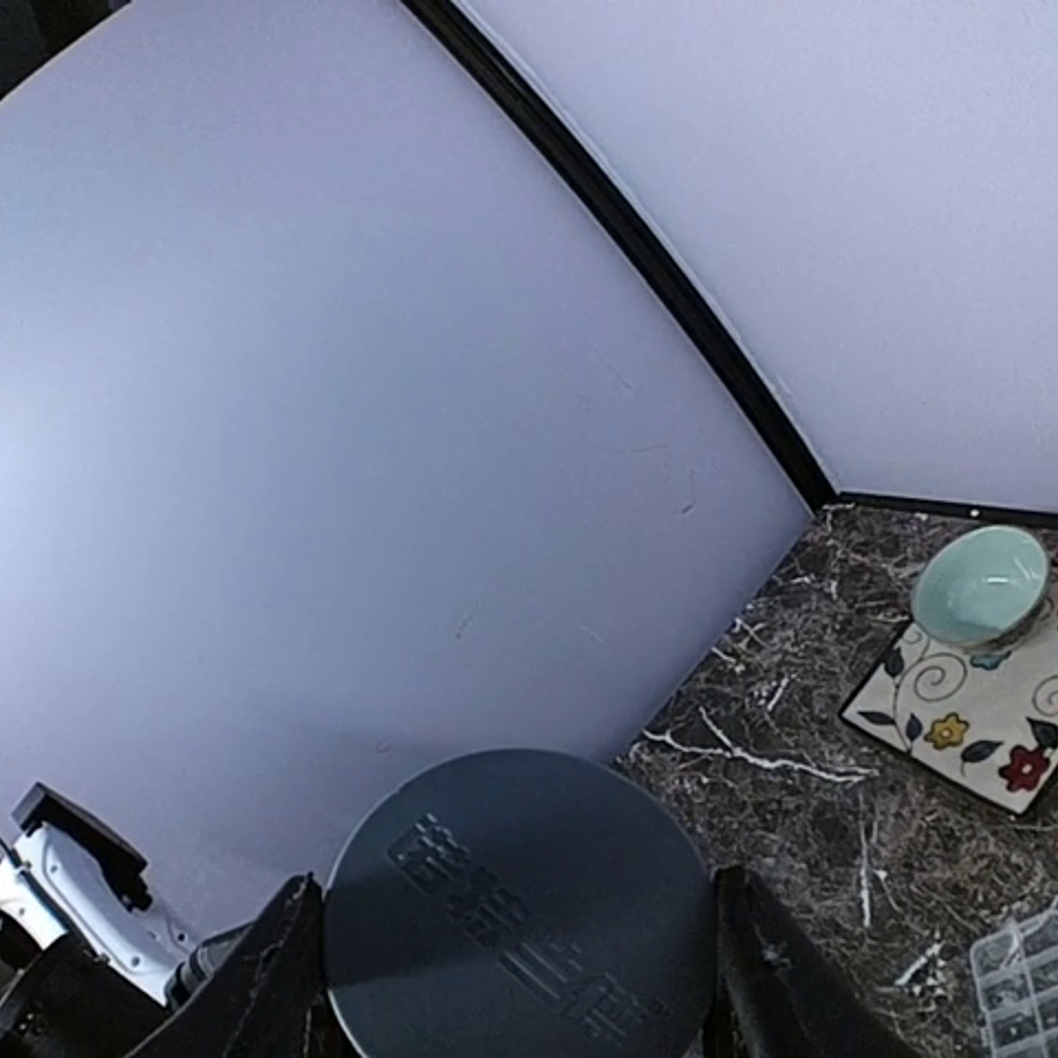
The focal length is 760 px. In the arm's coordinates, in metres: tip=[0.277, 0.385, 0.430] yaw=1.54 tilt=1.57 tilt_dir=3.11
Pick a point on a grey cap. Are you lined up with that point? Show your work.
Grey cap: at (516, 915)
Where the gripper would land, going straight down: (519, 914)
Offset right in the picture ≈ 0.005 m
Offset up in the picture ≈ -0.007 m
Picture right, in the arm's axes = (cos(yaw), sin(yaw)) = (cos(1.54), sin(1.54)) = (0.031, 1.000)
Picture up, in the arm's axes = (-sin(yaw), cos(yaw)) = (-1.000, 0.031)
Move = offset right · picture right + offset up · picture up = 0.005 · (0.031, 1.000) + (-0.007) · (-1.000, 0.031) = (0.007, 0.005) m
New position = tip + move = (0.277, 0.385) + (0.007, 0.005) = (0.284, 0.390) m
Length of the move = √(0.007² + 0.005²) = 0.009 m
Lined up (within 0.02 m)? 0.009 < 0.02, so yes
